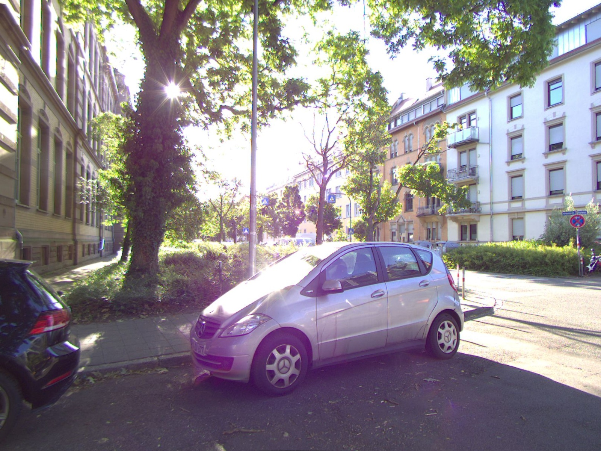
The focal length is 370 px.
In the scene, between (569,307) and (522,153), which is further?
(522,153)

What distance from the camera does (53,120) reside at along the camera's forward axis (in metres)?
14.8

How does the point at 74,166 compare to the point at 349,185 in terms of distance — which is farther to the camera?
the point at 349,185

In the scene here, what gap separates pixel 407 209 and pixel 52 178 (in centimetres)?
3665

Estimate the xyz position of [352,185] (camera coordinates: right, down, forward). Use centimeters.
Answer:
(445, -335, 3219)

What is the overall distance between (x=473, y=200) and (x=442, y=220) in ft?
14.6

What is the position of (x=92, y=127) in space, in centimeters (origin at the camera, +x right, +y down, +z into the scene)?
(-1113, -502, 1968)

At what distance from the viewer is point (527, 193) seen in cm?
3014

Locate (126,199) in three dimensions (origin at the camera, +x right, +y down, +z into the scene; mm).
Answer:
(-4271, -614, 9015)

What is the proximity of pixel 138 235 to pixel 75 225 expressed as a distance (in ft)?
38.2

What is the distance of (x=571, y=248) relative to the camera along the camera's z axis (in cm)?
1788

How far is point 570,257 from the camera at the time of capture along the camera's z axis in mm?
17854

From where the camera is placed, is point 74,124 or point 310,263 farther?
point 74,124

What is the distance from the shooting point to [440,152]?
128ft

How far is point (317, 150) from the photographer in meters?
18.0

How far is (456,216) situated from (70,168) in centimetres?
3273

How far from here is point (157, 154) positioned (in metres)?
9.42

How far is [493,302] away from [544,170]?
24.7m

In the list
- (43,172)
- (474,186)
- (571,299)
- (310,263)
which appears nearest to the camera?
(310,263)

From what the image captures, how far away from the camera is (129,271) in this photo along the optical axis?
9282mm

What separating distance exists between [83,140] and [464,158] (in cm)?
3205

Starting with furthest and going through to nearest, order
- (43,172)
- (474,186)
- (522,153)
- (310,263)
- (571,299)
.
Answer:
(474,186) > (522,153) > (43,172) > (571,299) > (310,263)

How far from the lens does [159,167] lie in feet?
31.4
